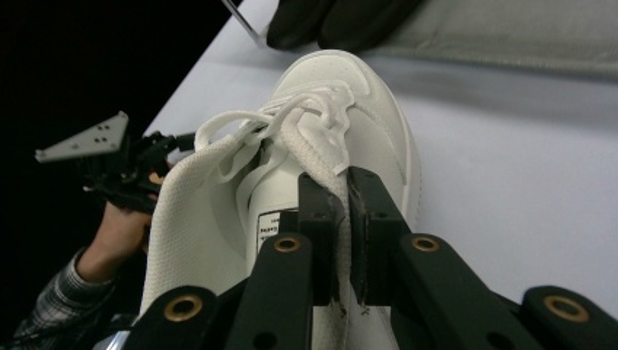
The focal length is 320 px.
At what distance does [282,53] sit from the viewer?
1.452 ft

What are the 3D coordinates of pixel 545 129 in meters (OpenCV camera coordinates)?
(0.166, -0.032, 0.219)

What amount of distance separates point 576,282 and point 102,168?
1.353 ft

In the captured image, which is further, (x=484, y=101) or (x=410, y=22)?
(x=410, y=22)

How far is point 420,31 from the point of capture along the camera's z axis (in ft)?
1.044

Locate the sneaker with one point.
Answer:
[343,131]

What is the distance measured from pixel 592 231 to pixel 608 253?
13mm

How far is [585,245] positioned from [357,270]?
0.176 metres

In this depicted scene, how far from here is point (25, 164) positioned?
951 mm

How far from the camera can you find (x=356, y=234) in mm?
85

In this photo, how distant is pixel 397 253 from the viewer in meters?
0.071

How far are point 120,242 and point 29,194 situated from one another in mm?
838

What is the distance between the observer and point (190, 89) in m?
0.548

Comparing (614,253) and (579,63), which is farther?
(579,63)

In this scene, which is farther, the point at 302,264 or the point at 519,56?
the point at 519,56

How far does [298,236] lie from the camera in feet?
0.245

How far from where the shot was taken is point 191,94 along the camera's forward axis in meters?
0.538

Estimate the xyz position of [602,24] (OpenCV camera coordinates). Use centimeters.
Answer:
(21.2, -10.8, 22.7)
